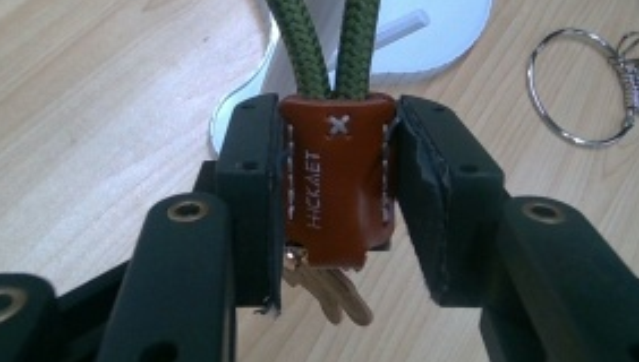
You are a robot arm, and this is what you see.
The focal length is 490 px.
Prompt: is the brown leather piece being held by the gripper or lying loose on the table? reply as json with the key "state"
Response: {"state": "held"}

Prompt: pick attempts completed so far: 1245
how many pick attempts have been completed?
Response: 1245 pick attempts

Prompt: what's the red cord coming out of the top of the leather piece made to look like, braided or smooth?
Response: the cord is green, and it's braided

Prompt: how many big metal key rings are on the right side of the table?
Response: there's one big metal key ring on the right.

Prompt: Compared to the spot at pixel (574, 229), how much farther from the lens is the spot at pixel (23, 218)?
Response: It's 15.9cm deeper.

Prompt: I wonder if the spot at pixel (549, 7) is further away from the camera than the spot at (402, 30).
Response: yes

